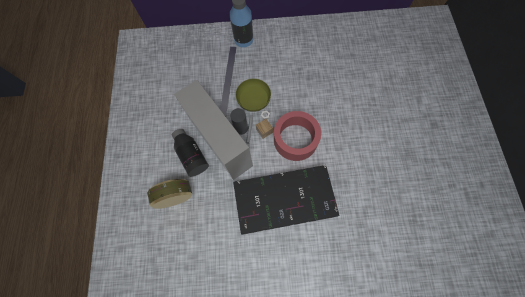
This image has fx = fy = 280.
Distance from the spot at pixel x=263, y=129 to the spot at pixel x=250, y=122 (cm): 4.6
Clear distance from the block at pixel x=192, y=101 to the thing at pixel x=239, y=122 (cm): 1.5
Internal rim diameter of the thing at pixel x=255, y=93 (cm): 8.3
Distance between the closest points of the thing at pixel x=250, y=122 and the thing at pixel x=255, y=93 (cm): 0.8
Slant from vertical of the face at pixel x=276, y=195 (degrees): 90
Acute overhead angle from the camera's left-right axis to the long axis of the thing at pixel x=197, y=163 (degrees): 59
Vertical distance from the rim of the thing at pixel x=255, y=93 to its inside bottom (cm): 2.1
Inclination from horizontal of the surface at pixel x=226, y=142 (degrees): 0
